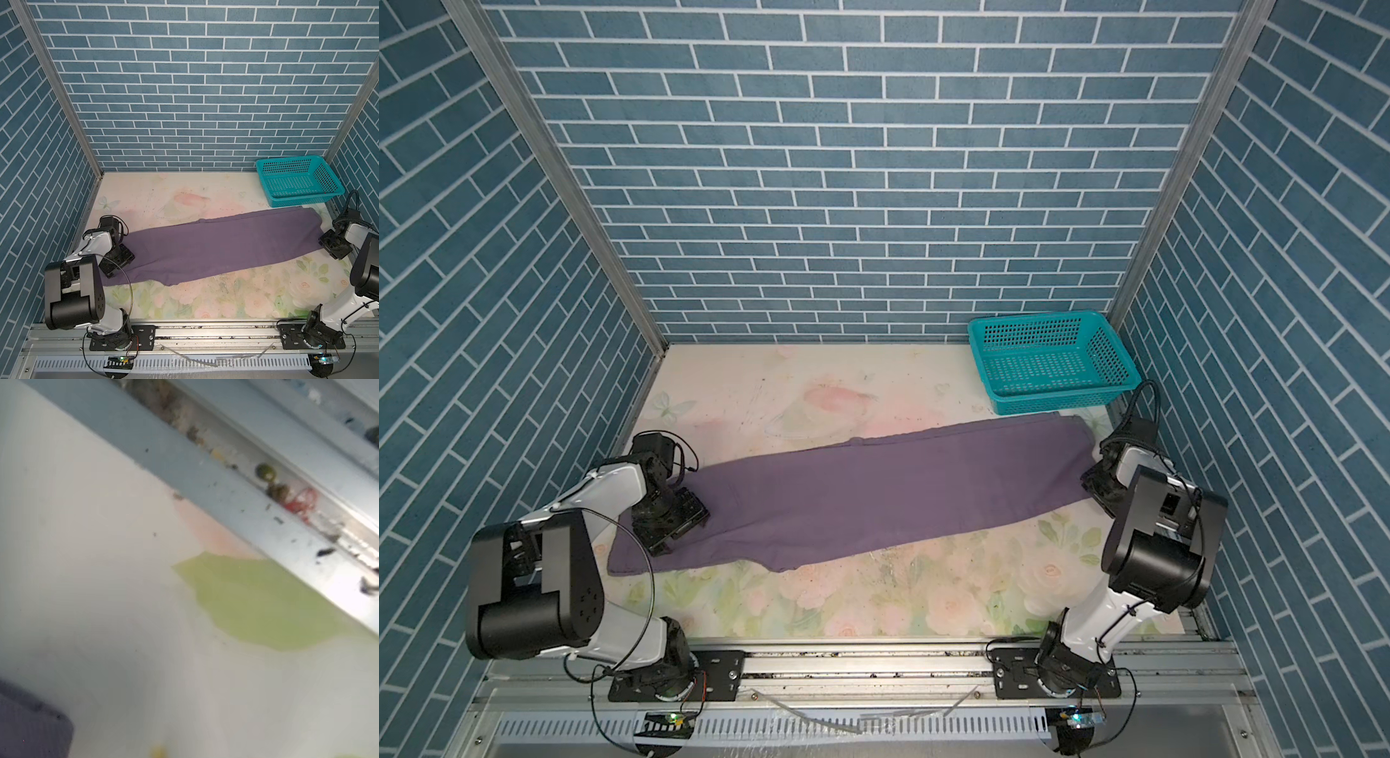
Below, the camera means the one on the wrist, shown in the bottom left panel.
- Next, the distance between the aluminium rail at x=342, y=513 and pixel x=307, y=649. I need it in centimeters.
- 4.1 centimeters.
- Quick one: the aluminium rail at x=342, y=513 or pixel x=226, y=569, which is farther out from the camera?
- The aluminium rail at x=342, y=513.
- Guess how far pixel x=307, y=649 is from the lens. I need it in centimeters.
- 10.2 centimeters.
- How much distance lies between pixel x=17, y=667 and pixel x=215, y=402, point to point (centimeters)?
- 8.8 centimeters.
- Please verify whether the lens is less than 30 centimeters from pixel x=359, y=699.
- Yes.
